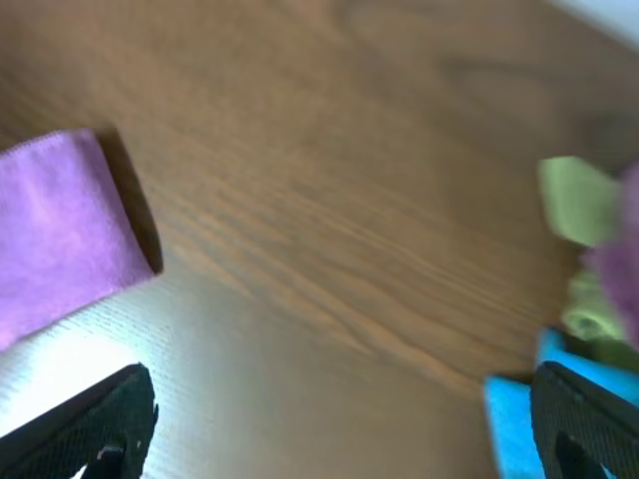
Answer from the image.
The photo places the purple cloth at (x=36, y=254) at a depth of 11.5 inches.
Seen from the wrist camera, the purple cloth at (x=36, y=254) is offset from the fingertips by 8.1 inches to the left.
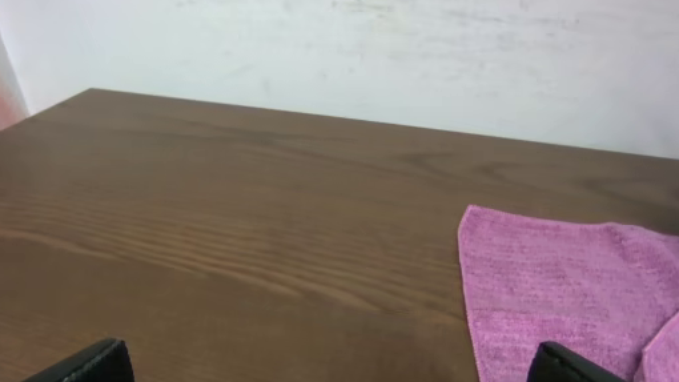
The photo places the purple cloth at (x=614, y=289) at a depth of 13.7 inches.
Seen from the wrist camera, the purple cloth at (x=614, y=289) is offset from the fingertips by 9.2 inches to the right.
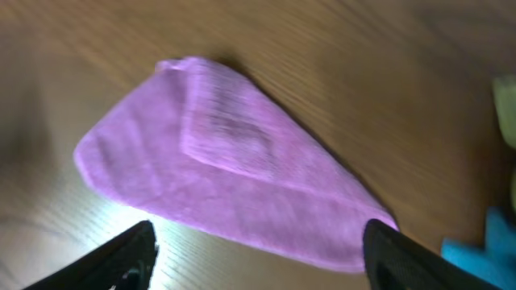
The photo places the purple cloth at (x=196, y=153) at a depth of 11.6 inches.
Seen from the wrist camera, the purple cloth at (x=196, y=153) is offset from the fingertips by 2.7 inches to the left.
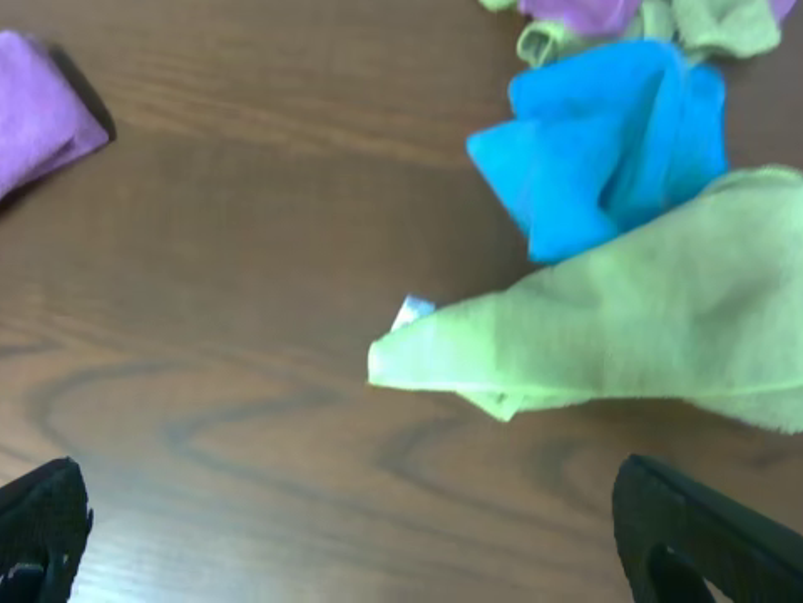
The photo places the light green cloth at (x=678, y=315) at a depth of 12.3 inches.
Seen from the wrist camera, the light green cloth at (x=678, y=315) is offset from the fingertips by 7.7 inches to the right.
